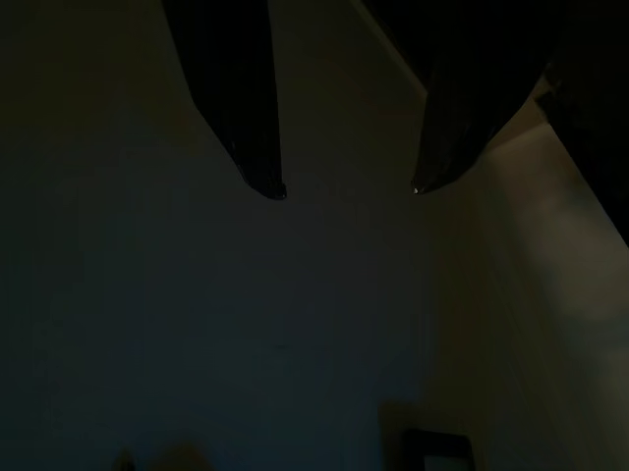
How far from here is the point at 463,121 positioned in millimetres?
78

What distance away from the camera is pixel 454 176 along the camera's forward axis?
92mm

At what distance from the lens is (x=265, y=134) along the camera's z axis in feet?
0.272

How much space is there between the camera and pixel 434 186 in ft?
0.325

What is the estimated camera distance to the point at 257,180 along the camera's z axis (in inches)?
3.67

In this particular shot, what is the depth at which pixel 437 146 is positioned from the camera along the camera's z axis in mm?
91
